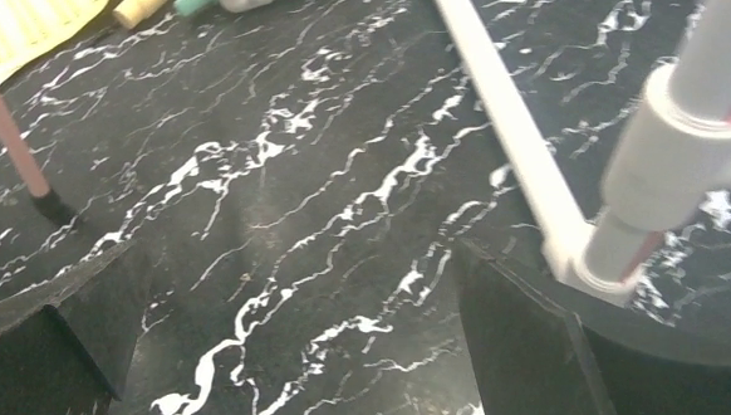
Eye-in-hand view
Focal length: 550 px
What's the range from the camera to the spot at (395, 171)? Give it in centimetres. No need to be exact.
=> roughly 40 cm
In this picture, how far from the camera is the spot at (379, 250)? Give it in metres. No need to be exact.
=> roughly 0.36 m
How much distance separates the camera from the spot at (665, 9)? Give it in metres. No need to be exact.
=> roughly 0.45 m
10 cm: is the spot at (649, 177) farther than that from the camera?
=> yes
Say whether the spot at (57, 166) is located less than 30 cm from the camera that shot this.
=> no
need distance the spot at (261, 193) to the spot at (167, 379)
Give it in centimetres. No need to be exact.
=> roughly 14 cm
